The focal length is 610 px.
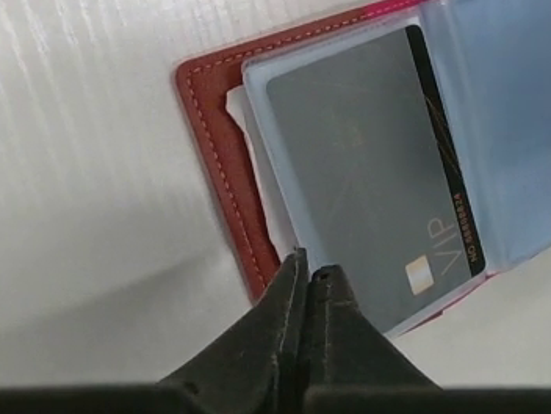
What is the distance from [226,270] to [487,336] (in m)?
0.107

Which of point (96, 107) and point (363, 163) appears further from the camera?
point (363, 163)

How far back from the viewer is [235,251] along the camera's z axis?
0.180m

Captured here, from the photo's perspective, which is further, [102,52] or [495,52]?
[495,52]

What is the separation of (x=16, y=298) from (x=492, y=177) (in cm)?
14.6

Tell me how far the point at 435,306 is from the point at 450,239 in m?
0.024

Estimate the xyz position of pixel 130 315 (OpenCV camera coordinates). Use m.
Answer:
(-0.039, 0.030, 0.172)

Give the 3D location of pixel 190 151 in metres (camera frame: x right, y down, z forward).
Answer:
(-0.023, -0.015, 0.171)

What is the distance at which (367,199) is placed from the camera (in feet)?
0.604

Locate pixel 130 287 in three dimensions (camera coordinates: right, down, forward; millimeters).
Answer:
(-39, 22, 171)

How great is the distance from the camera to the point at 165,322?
0.578 feet

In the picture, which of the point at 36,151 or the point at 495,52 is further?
the point at 495,52

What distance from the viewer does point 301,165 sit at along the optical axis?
17.5 centimetres

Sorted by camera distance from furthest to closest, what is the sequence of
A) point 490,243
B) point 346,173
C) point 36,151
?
point 490,243
point 346,173
point 36,151

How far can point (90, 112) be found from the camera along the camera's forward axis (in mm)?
160

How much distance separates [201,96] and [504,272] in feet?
0.394

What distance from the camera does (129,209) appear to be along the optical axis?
0.550ft

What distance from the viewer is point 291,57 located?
0.172 metres

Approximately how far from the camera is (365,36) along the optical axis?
0.178m

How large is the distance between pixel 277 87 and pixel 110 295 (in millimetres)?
72

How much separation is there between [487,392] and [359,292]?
0.518 feet

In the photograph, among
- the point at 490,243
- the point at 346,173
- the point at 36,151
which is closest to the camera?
the point at 36,151

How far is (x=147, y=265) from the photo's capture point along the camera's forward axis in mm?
172
